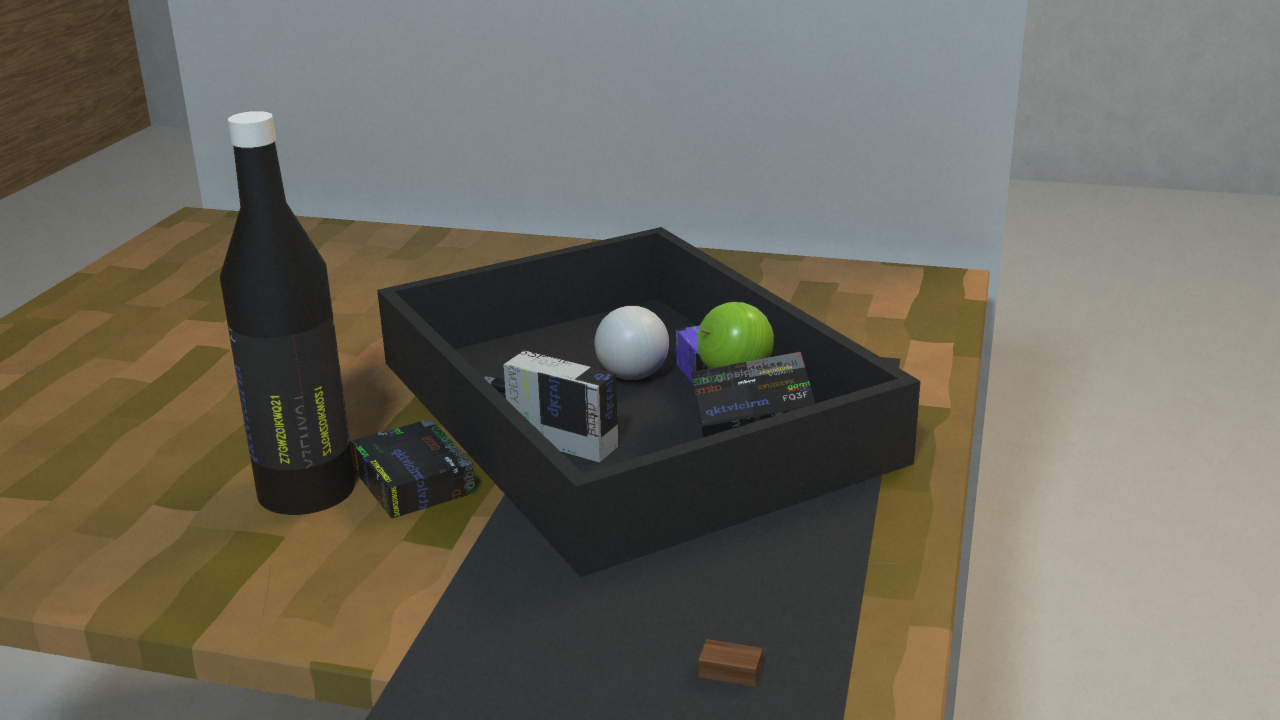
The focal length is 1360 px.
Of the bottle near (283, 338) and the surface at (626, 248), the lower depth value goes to the bottle near (283, 338).
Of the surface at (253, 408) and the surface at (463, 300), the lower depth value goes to the surface at (253, 408).
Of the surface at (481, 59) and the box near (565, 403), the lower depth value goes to the box near (565, 403).
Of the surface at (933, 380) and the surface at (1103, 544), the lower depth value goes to the surface at (933, 380).
